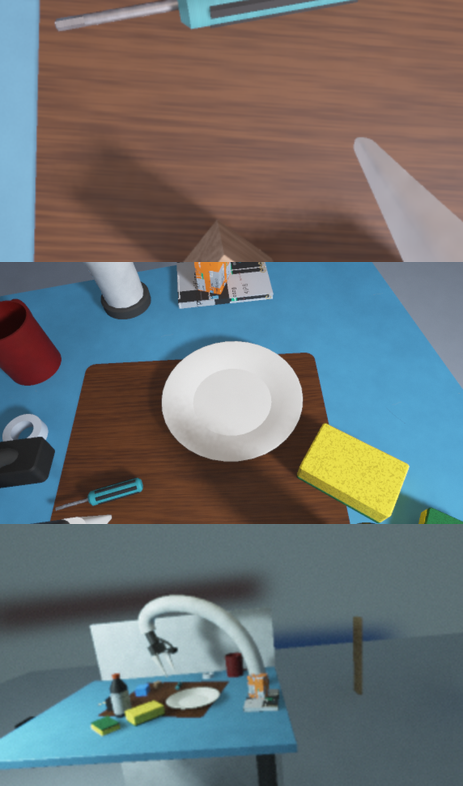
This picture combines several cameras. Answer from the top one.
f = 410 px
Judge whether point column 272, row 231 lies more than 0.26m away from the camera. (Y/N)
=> N
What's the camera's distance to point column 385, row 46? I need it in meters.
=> Estimated at 0.162m.
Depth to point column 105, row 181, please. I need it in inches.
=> Somewhere near 6.3in.
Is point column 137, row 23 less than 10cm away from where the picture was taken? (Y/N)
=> N
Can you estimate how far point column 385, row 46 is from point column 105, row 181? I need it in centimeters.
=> I'd say 12.1cm.
